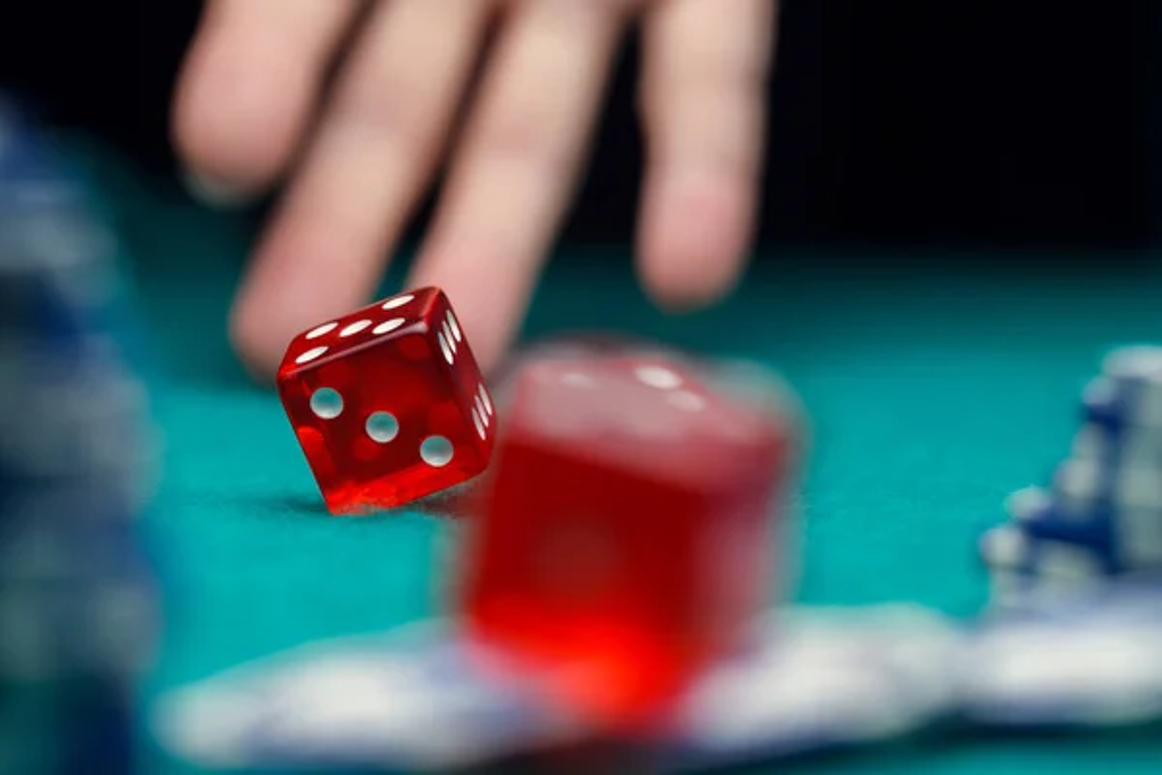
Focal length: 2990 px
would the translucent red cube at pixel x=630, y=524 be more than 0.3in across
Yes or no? yes
